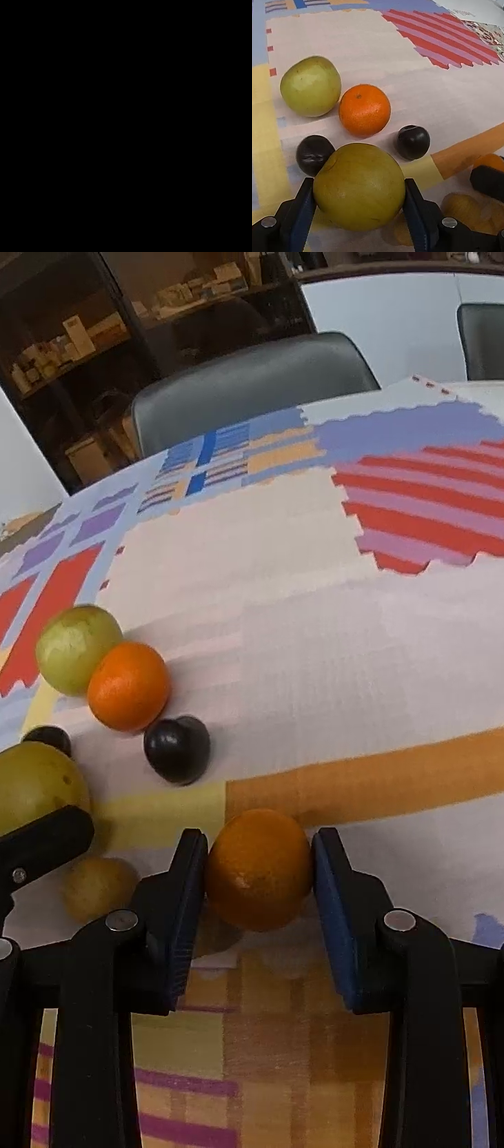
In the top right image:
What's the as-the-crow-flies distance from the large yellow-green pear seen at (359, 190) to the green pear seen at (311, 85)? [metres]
0.087 m

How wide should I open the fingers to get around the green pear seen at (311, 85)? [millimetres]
47 mm

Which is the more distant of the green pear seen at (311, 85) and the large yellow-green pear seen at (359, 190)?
the green pear

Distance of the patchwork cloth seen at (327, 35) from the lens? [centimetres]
25.7 cm

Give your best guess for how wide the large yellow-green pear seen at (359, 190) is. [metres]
0.046 m

